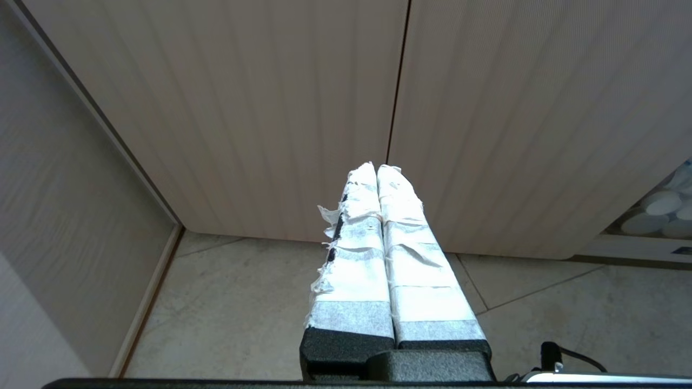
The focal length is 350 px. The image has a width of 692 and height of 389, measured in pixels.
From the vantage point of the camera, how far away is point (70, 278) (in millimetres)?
543

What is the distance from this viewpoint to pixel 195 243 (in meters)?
0.841

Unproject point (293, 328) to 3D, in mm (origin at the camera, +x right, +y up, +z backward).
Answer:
(-113, -257, -726)

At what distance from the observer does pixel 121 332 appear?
26.28 inches

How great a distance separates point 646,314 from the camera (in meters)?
0.756

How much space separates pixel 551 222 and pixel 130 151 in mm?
743

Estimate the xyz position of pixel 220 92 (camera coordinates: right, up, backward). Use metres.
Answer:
(-0.165, 0.144, -0.458)

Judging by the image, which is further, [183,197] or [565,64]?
[183,197]

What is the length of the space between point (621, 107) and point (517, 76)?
14.3cm

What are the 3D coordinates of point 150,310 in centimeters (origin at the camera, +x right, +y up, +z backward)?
(-41.6, -22.5, -74.2)

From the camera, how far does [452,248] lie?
773 mm

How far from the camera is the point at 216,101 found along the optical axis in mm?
473

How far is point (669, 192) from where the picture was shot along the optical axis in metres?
0.657

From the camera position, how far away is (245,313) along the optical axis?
74.3 cm

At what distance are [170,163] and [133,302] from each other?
30.5 cm

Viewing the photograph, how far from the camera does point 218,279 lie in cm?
78.8

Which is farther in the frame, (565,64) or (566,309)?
(566,309)

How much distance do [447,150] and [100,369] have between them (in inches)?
27.46

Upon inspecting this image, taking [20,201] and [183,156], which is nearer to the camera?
[20,201]

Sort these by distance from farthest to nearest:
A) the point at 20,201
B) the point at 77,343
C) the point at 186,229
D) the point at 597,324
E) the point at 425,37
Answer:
the point at 186,229, the point at 597,324, the point at 77,343, the point at 20,201, the point at 425,37

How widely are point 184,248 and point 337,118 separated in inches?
22.01

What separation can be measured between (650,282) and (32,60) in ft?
3.912

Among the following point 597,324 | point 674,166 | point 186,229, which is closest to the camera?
point 674,166
